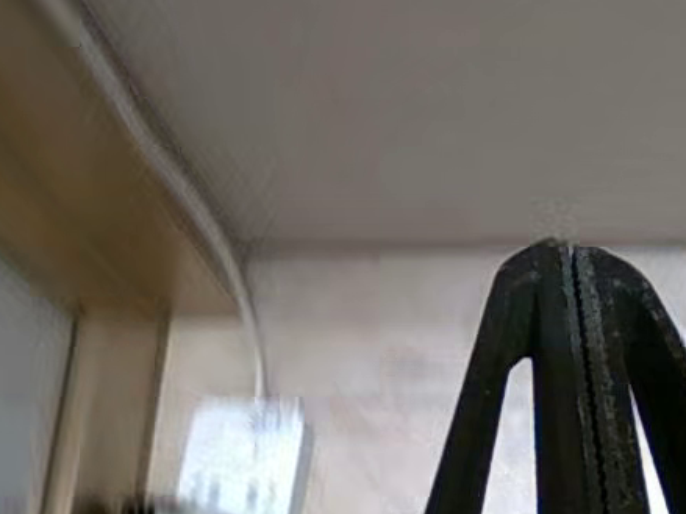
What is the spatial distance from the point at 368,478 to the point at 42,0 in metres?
0.43

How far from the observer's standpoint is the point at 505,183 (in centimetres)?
75.1

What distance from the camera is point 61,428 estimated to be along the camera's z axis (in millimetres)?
761

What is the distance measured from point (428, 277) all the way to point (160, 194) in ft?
0.78

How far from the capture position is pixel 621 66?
0.61 meters

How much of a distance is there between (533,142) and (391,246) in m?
0.20

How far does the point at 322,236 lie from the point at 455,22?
31.1 cm

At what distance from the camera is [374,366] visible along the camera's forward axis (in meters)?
0.84

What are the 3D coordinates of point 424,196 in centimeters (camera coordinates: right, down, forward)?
(6.3, -4.6, 78.4)

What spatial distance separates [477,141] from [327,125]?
101 millimetres

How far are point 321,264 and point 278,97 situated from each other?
239mm

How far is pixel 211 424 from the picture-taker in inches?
32.20

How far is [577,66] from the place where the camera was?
2.007ft

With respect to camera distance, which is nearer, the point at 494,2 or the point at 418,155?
the point at 494,2

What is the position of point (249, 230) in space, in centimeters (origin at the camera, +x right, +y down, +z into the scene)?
(-7.4, -2.1, 86.3)

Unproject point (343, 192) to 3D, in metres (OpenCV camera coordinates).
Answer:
(0.002, -0.048, 0.790)

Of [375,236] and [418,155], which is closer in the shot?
[418,155]

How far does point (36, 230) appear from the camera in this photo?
696 mm

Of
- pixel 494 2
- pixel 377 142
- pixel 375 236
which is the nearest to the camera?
pixel 494 2

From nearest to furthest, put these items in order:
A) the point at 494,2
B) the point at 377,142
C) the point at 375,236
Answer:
the point at 494,2 → the point at 377,142 → the point at 375,236

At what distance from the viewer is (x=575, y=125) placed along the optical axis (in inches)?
26.39

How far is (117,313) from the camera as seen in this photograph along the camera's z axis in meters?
0.81
